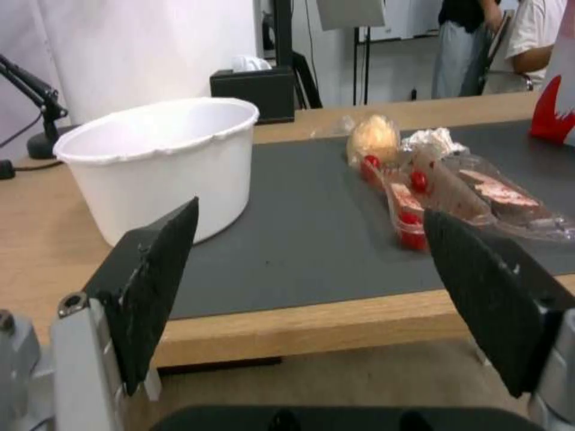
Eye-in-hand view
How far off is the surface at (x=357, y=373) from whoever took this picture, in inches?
approximately 44.7 inches
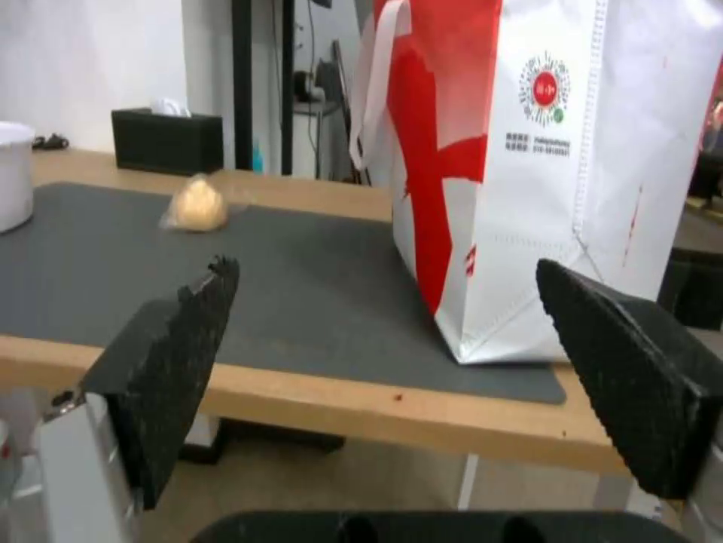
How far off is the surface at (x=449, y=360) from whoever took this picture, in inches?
approximately 14.7 inches
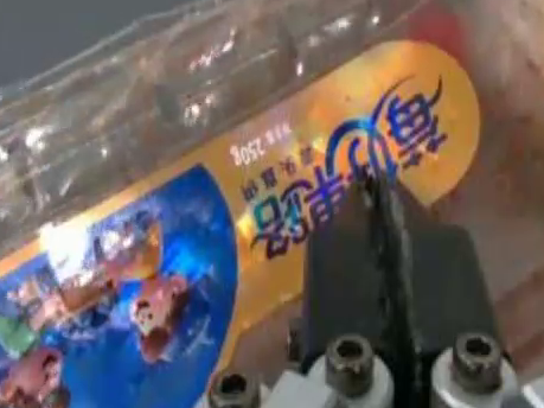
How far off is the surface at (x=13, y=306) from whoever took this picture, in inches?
approximately 5.0 inches
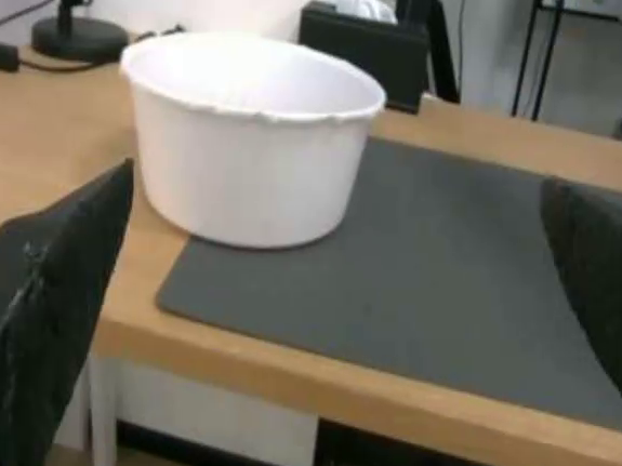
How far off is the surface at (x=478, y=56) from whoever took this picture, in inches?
approximately 120.4 inches
